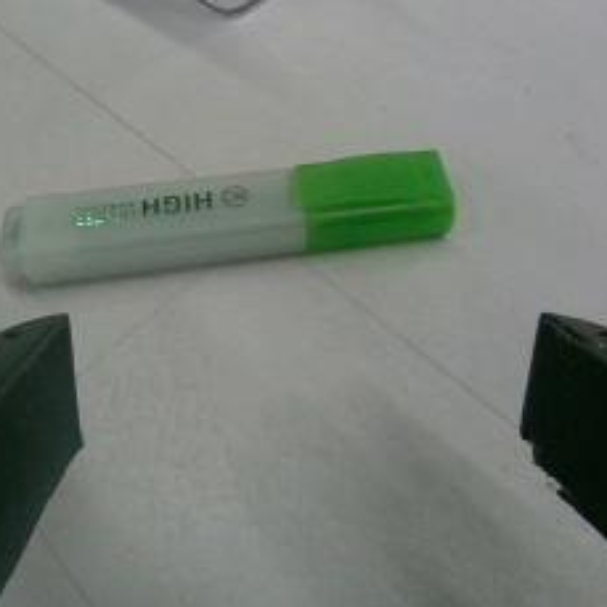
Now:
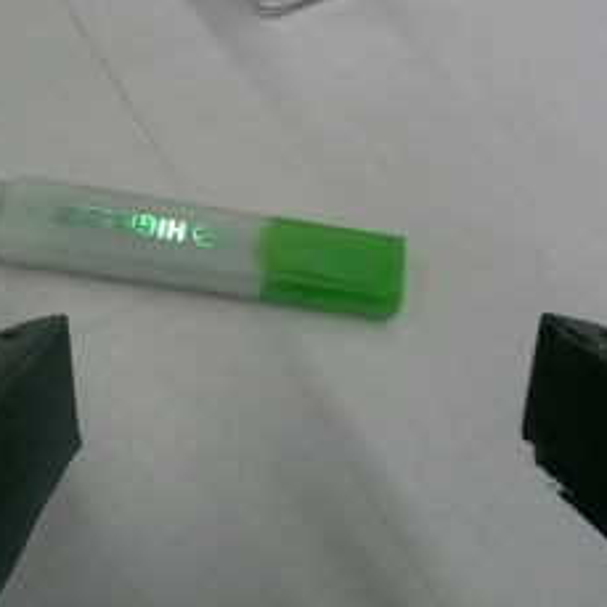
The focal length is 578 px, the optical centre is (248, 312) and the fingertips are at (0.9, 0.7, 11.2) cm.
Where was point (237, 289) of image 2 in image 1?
[282, 242]
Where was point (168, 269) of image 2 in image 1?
[205, 239]
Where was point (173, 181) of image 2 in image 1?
[186, 172]
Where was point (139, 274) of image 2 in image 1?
[176, 254]
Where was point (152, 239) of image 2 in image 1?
[181, 214]
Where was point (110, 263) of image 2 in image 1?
[143, 251]
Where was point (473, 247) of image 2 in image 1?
[503, 150]
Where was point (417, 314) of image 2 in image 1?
[472, 223]
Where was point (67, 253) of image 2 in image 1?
[98, 251]
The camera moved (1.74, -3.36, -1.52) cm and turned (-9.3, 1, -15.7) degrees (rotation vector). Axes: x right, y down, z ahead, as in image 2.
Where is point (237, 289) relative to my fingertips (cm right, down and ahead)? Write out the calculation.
Match in image 1: (282, 242)
Lens distortion: small
Without the rotation = (282, 242) rotated by (9.3, -1, 15.7) degrees = (304, 156)
Shift in y = 156 − 289 = -133 px
Pixels from centre = 156 − 312 = -156 px
Depth = (focal length × move down − pixels from centre × move ahead) / shift = (578 × (-3.36) − (-156) × (-1.52)) / (-133) = (-1942.08 − 237.12) / (-133) = -2179.2 / (-133) = 16.4 cm
Right of the camera = (x − centre x) × depth / focal length = (237 − 248) × 16.4 / 578 = -0.3 cm
Down from the camera = (y − centre y) × depth / focal length = (289 − 312) × 16.4 / 578 = -0.7 cm
From the fingertips = (right, down, depth) − fingertips = (-0.3, -0.7, 16.4) − (0.9, 0.7, 11.2) = (-1.2, -1.4, 5.2) cm
Would the fingertips close on that exact spot? no
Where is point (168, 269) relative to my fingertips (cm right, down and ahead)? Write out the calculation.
Match in image 1: (205, 239)
Lens distortion: small
Without the rotation = (205, 239) rotated by (9.3, -1, 15.7) degrees = (229, 131)
Shift in y = 131 − 269 = -138 px
Pixels from centre = 131 − 312 = -181 px
Depth = (focal length × move down − pixels from centre × move ahead) / shift = (578 × (-3.36) − (-181) × (-1.52)) / (-138) = (-1942.08 − 275.12) / (-138) = -2217.2 / (-138) = 16.1 cm
Right of the camera = (x − centre x) × depth / focal length = (168 − 248) × 16.1 / 578 = -2.2 cm
Down from the camera = (y − centre y) × depth / focal length = (269 − 312) × 16.1 / 578 = -1.2 cm
From the fingertips = (right, down, depth) − fingertips = (-2.2, -1.2, 16.1) − (0.9, 0.7, 11.2) = (-3.1, -1.9, 4.9) cm
Would the fingertips close on that exact spot? no
